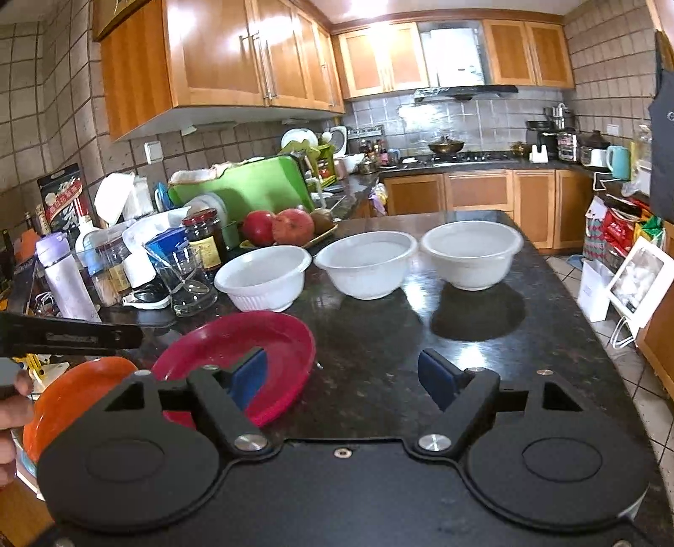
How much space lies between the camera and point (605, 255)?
152.0 centimetres

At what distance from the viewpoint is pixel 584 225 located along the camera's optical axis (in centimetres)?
208.5

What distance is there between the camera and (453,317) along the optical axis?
307 millimetres

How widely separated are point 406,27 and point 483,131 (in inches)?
46.50

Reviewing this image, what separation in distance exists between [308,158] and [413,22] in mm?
1607

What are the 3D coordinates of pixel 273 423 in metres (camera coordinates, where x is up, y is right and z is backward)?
(-0.115, -0.057, -0.223)

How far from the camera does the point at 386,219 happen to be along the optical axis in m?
0.661

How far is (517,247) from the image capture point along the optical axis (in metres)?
0.304

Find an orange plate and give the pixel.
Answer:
(72, 396)

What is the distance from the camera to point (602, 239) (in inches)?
62.98

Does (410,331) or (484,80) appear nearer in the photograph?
(410,331)

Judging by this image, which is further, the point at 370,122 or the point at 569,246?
the point at 370,122

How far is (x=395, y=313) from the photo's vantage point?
0.336 metres

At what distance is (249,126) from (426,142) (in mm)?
1750

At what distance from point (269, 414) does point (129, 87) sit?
100.7 centimetres

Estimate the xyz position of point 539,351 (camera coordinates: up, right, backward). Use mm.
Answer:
(-66, 170, -234)

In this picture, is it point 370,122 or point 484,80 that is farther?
point 370,122

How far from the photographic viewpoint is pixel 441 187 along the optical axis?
230.3cm

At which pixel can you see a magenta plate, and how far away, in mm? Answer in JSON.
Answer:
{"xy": [236, 337], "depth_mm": 336}
